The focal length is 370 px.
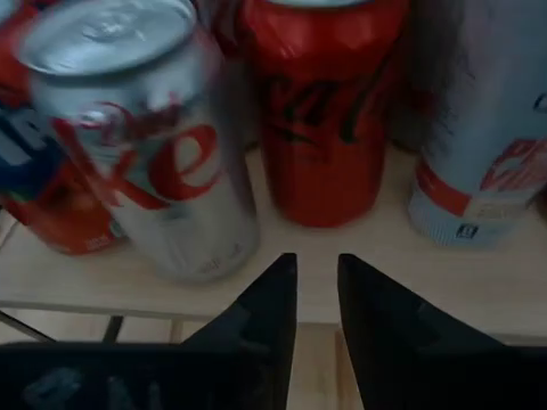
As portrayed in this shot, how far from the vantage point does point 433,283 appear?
0.600 ft

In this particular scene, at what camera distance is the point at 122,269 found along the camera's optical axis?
0.204 meters

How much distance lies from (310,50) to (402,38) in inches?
1.39

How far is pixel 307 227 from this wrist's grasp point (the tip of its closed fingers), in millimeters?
102

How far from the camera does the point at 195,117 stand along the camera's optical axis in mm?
117

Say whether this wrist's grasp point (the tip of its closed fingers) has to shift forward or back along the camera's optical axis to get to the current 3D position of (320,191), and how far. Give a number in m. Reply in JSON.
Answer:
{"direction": "forward", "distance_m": 0.060}

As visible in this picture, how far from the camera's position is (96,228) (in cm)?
18.9

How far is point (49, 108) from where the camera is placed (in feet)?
0.350

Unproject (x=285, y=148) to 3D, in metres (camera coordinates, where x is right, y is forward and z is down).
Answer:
(0.005, 0.159, -0.024)

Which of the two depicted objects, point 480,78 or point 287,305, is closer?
point 287,305

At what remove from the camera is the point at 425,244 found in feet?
0.644

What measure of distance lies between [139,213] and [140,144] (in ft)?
0.121

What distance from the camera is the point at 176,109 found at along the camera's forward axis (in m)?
0.111

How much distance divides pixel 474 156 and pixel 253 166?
0.458 feet

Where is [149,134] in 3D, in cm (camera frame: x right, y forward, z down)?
(-3.7, 11.1, -2.1)

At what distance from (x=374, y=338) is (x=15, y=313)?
22.8 centimetres

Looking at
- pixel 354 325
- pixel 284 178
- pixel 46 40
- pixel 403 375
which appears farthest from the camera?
pixel 284 178

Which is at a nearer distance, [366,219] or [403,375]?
[403,375]

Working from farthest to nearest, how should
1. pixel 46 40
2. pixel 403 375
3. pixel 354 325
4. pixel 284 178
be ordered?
1. pixel 284 178
2. pixel 46 40
3. pixel 354 325
4. pixel 403 375

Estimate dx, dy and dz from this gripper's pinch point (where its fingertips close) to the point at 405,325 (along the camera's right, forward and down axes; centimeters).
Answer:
(0.9, -4.5, 0.1)

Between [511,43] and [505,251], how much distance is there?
0.122 metres

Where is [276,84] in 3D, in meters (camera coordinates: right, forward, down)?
(0.001, 0.134, -0.043)

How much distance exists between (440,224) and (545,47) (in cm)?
9.6

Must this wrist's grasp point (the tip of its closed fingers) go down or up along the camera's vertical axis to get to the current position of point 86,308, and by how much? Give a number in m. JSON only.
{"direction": "down", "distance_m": 0.034}

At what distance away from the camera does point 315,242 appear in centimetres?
20.5

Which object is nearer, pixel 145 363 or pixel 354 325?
pixel 145 363

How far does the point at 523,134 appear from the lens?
0.123 metres
